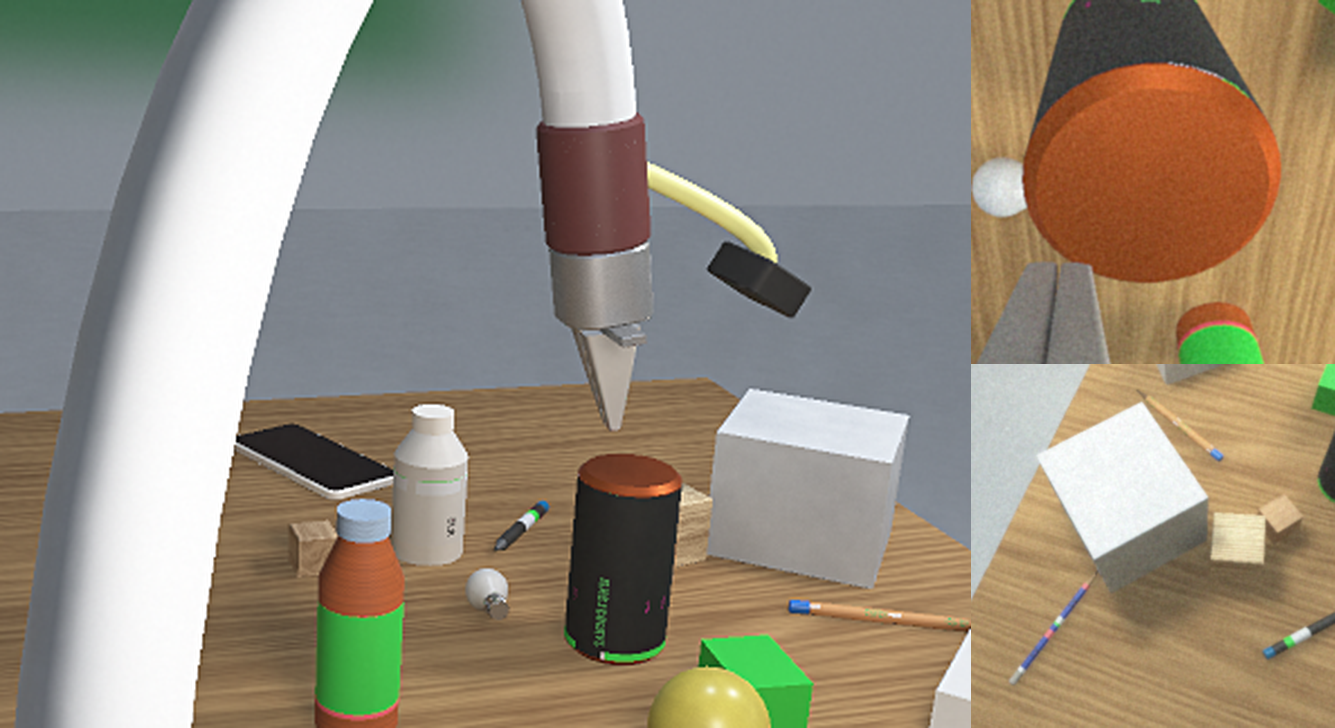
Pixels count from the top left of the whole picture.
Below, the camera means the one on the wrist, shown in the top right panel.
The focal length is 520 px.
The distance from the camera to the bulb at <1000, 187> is 23.7 centimeters.
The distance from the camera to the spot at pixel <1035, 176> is 12.5 centimeters.
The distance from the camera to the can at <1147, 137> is 12.1 centimeters.
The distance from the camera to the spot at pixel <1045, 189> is 12.7 centimeters.
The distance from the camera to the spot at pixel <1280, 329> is 34.2 centimeters.
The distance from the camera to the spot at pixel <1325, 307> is 33.3 centimeters.
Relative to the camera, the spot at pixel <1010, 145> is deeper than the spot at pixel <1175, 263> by 11.3 centimeters.
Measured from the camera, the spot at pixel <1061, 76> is 13.3 centimeters away.
